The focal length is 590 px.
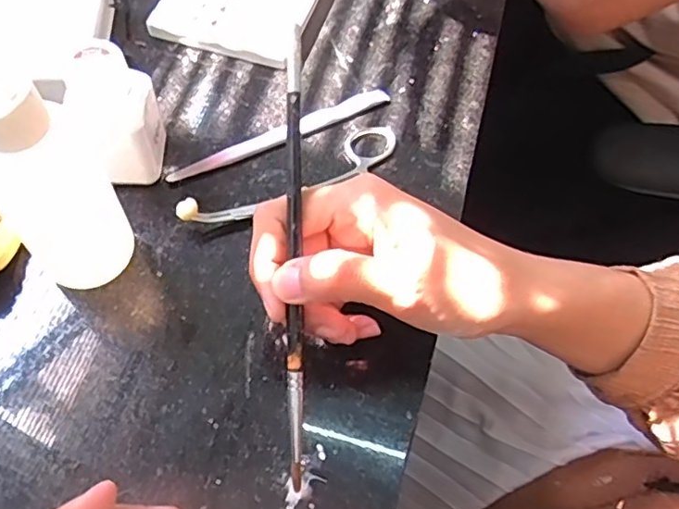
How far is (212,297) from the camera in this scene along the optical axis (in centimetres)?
29.3

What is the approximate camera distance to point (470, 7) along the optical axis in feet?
1.366

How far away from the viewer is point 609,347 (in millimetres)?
295

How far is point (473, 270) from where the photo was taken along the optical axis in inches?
9.65

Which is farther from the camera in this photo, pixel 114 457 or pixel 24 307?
pixel 24 307

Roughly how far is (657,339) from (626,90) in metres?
0.466

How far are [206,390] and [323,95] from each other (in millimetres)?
195

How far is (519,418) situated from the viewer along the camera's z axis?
1.533ft

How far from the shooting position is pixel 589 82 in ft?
2.234

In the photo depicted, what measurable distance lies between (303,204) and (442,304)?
0.069 meters

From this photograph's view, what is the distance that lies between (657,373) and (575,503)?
186 mm

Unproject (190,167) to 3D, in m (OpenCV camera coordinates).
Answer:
(-0.084, -0.049, 0.328)

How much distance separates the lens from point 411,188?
335mm

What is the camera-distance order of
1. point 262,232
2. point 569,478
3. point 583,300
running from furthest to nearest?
point 569,478 > point 583,300 > point 262,232

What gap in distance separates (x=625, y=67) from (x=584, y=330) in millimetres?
478

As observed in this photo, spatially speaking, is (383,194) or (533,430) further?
(533,430)

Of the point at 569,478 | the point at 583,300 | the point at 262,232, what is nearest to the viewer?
the point at 262,232

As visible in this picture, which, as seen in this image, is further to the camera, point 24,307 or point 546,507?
point 546,507

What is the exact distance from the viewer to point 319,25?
398 millimetres

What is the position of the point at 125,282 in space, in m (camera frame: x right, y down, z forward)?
(-0.109, 0.015, 0.294)

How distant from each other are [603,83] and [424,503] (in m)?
0.487

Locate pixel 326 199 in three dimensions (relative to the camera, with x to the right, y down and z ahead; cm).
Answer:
(-0.6, -2.2, 24.4)

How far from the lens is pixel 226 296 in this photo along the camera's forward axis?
0.293 metres
